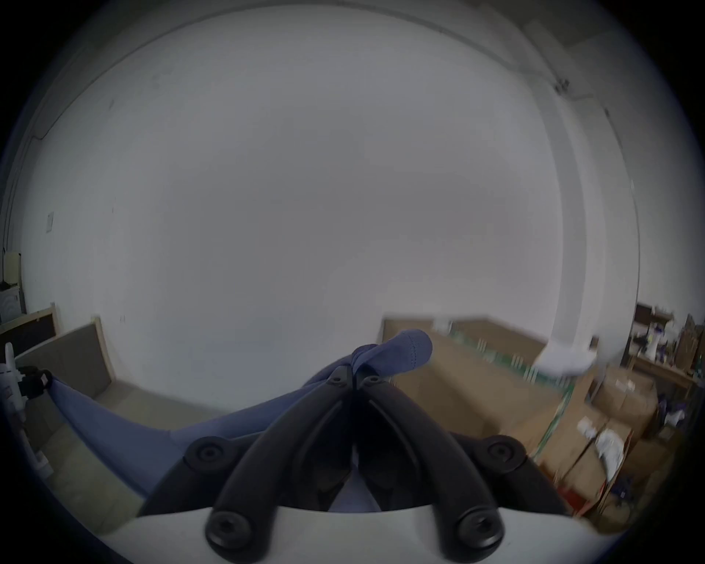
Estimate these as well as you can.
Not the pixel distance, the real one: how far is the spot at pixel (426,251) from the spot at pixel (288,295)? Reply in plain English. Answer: Roughly 54.9 cm.
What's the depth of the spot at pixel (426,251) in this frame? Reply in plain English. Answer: The camera is 78.2 cm from the spot at pixel (426,251).
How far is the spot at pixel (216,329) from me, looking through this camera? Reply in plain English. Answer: The camera is 68.6 cm from the spot at pixel (216,329).
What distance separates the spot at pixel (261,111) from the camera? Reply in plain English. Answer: That's 61.0 cm.
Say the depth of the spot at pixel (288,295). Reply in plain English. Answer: Around 72.3 cm.
